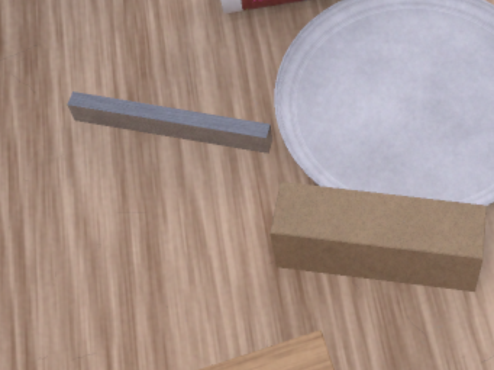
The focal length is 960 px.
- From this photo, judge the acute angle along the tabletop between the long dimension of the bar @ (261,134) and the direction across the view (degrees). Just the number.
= 15
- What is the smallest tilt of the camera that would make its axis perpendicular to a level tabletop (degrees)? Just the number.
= 30
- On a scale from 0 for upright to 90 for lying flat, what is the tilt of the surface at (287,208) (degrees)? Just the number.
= 90
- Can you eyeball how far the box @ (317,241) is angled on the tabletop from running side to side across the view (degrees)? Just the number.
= 11
